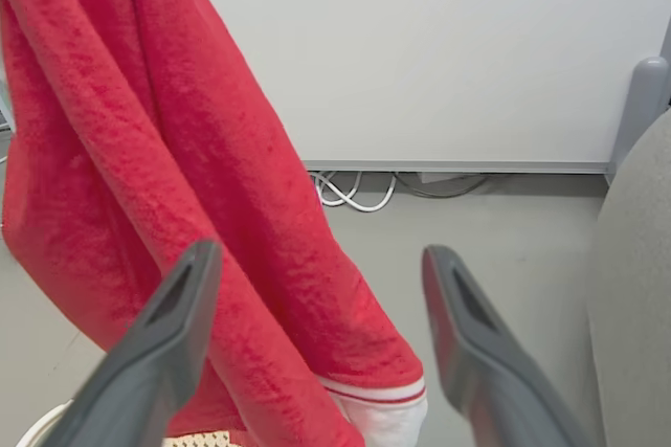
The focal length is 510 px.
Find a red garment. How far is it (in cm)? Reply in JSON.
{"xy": [154, 163], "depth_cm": 15.2}
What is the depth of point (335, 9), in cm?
67.2
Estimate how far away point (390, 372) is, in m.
0.248
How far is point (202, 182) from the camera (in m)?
0.185
